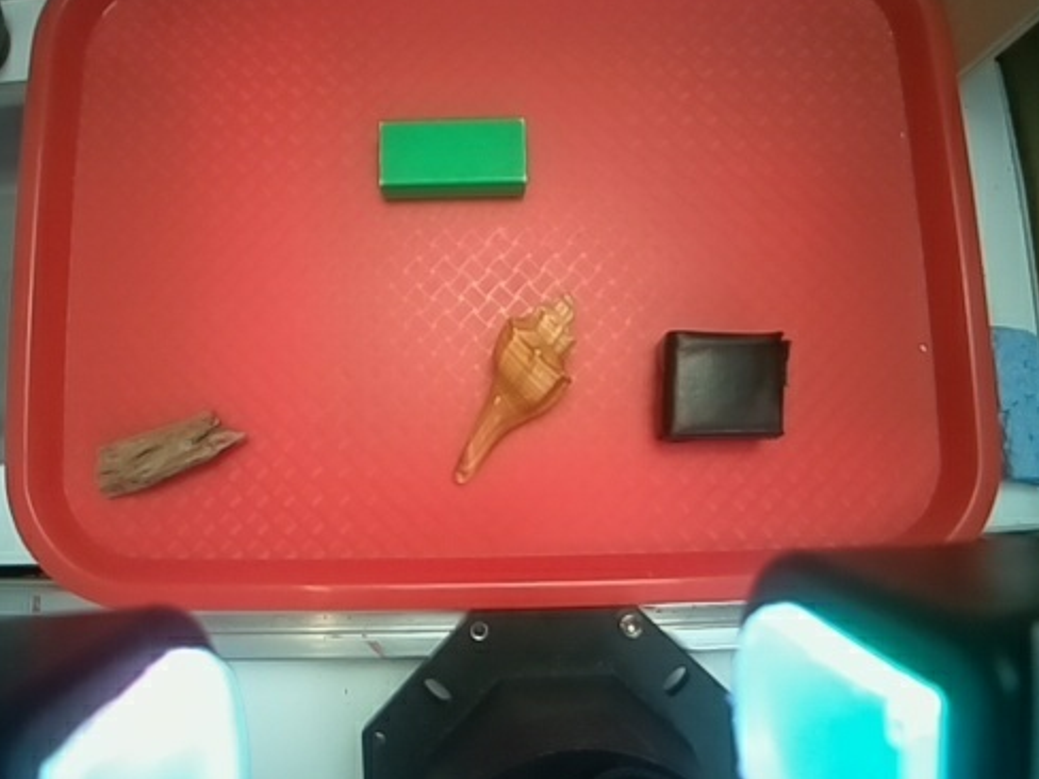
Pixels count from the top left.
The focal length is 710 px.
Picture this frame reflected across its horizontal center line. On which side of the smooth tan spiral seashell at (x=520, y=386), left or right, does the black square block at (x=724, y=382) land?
right

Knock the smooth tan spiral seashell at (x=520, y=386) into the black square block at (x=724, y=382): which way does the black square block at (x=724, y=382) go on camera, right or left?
right

